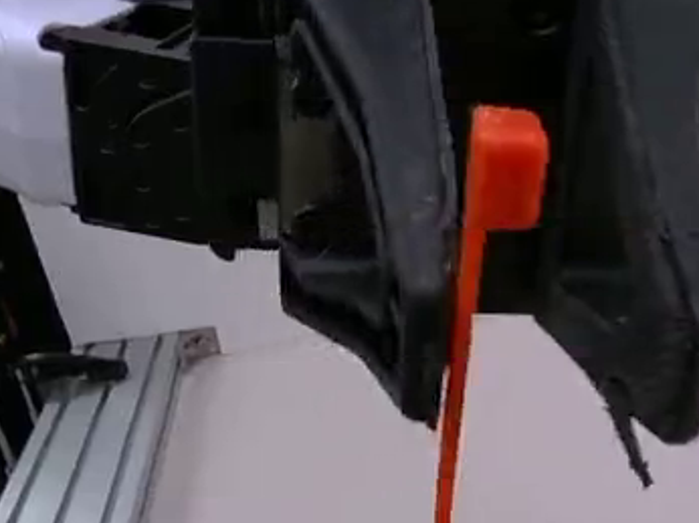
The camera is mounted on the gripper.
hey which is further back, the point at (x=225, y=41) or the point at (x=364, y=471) the point at (x=364, y=471)
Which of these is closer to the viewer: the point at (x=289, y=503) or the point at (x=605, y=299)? the point at (x=605, y=299)
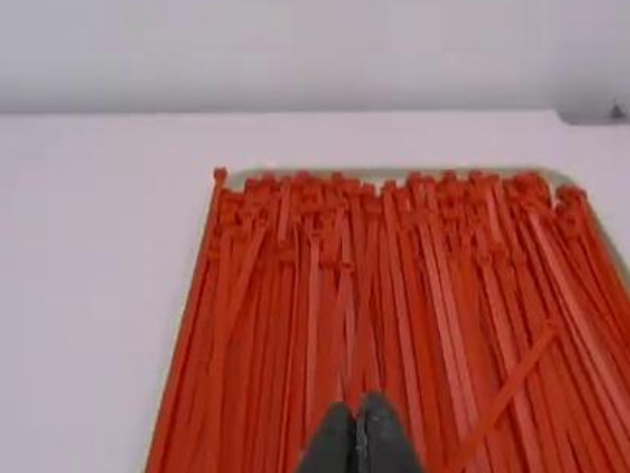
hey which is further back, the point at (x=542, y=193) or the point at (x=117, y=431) the point at (x=542, y=193)
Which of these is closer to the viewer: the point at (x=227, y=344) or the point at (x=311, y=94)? the point at (x=227, y=344)
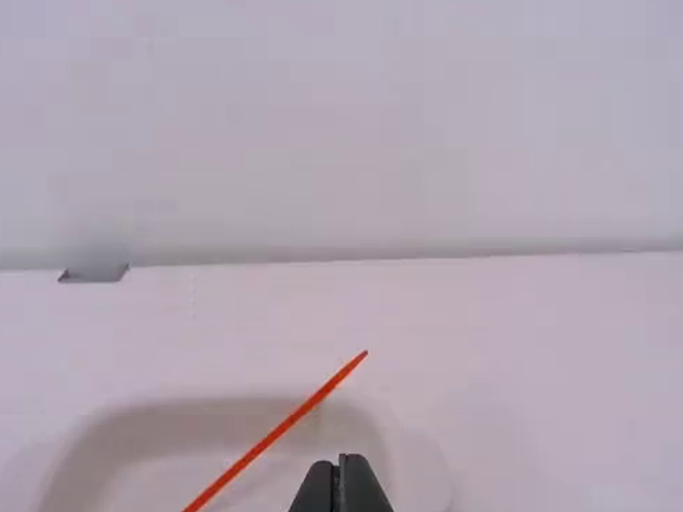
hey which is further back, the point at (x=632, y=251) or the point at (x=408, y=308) the point at (x=632, y=251)
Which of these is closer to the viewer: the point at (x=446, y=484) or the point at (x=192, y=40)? the point at (x=446, y=484)
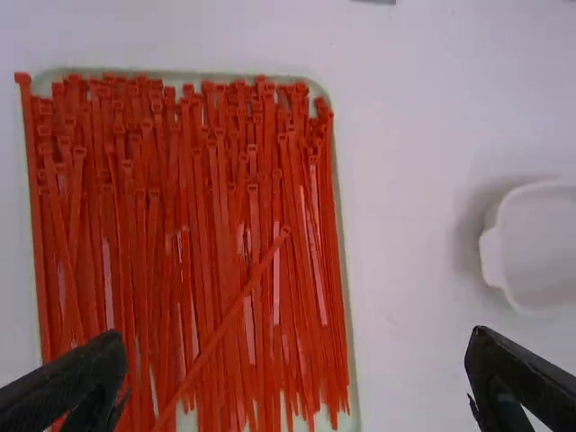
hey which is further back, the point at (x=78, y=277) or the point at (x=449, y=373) the point at (x=449, y=373)
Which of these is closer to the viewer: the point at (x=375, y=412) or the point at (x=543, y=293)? the point at (x=375, y=412)
